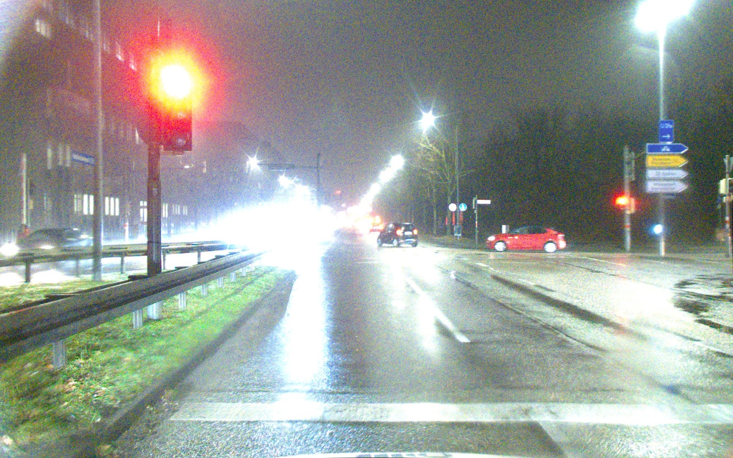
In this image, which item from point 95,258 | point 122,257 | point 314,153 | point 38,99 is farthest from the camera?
point 38,99

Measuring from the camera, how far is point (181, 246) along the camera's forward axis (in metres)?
17.7

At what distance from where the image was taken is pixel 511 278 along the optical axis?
59.0ft

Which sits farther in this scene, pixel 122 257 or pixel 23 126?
pixel 23 126

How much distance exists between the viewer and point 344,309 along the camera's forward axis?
1112 centimetres

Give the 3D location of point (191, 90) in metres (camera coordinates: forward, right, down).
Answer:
(8.67, -2.54, -1.81)

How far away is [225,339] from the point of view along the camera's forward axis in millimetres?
8023

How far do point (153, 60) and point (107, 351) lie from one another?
4186mm

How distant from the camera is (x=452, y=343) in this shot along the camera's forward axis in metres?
8.16

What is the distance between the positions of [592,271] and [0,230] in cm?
3906

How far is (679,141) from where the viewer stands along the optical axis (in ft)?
85.3

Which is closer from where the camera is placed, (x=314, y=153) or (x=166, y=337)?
(x=166, y=337)

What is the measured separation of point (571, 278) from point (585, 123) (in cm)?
4145

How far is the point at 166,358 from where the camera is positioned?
622 centimetres

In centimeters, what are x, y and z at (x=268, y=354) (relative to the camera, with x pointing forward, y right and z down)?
(743, -125, 148)

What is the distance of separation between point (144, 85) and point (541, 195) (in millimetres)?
62477

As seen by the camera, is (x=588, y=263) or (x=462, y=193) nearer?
(x=588, y=263)

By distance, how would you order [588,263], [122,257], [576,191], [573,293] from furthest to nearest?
[576,191] → [588,263] → [122,257] → [573,293]

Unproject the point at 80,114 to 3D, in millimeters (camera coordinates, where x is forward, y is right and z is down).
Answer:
(57117, -27052, -9815)

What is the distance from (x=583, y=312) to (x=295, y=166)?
118 feet

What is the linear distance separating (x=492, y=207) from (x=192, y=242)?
31562mm

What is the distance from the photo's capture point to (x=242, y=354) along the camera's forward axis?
294 inches

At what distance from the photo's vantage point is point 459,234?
5293 centimetres
